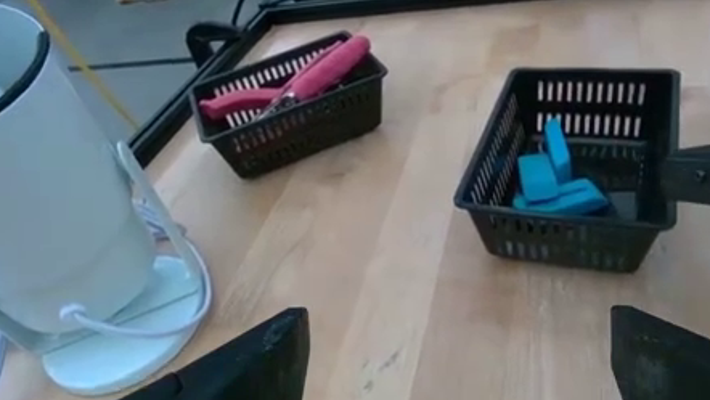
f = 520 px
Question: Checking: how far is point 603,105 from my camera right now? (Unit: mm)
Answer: Its depth is about 376 millimetres.

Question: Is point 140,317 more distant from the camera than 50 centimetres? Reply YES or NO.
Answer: NO

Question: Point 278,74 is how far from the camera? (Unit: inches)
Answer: Somewhere near 20.3 inches.

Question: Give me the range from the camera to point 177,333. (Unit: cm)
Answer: Maybe 32.6 centimetres.

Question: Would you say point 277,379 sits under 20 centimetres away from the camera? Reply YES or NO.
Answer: YES

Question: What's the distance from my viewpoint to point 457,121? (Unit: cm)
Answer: Approximately 46.3 centimetres.

